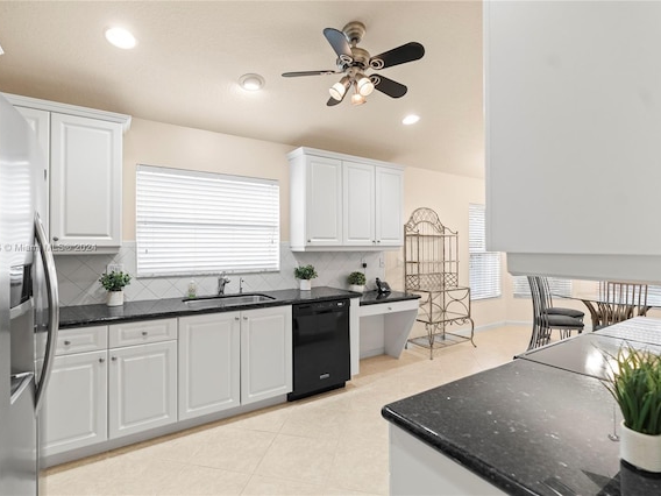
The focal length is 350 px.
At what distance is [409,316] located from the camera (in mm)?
4262

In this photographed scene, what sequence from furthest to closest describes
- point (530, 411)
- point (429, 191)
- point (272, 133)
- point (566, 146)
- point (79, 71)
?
point (429, 191) > point (272, 133) > point (79, 71) > point (530, 411) > point (566, 146)

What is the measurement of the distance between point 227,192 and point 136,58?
4.61 ft

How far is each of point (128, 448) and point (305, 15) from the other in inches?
123

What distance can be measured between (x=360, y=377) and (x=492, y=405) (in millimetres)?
2854

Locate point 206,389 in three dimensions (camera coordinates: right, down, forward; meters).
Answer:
(-0.96, 1.10, 2.68)

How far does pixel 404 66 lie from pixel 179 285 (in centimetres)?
270

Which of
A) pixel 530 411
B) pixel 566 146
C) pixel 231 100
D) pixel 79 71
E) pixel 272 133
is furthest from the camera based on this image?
pixel 272 133

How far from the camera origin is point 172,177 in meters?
3.24

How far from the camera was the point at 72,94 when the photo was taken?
262 centimetres

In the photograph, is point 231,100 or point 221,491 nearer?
point 221,491

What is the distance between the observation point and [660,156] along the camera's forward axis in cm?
54

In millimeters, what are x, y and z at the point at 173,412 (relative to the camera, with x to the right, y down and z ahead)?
(-1161, 1219, 2548)

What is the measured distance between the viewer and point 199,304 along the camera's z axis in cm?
302

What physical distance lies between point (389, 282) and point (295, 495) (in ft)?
10.2

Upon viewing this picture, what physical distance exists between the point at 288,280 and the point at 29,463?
2.78 meters

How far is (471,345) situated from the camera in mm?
5038

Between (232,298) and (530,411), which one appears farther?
(232,298)

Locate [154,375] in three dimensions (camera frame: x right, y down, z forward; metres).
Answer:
(-1.27, 0.92, 2.48)

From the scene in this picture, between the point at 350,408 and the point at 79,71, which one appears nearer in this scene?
the point at 79,71

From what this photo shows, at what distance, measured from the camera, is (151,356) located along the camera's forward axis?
2.47m

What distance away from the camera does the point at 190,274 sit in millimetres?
3284

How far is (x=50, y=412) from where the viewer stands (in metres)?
2.13
